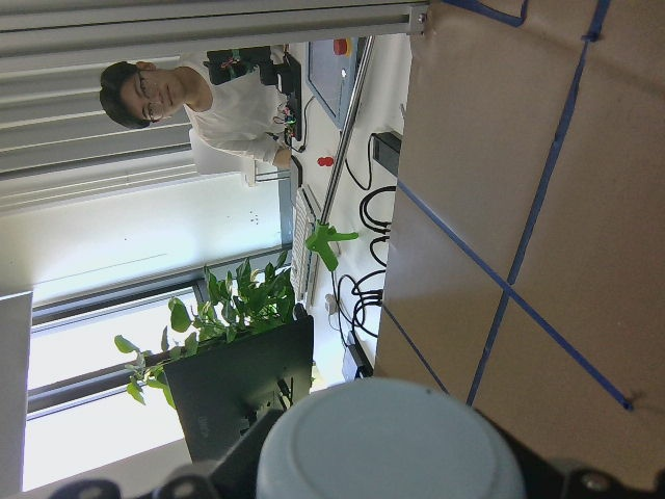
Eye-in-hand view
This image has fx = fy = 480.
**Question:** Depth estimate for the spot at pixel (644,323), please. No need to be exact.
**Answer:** Approximately 37 centimeters

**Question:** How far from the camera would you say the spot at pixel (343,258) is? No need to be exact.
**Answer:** Approximately 116 centimeters

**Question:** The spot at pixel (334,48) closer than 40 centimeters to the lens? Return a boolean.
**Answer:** False

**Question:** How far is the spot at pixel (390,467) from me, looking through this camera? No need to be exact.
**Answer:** Approximately 10 centimeters

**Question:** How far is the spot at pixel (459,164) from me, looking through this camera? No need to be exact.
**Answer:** Approximately 54 centimeters

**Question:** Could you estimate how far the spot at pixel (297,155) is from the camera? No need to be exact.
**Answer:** Approximately 131 centimeters

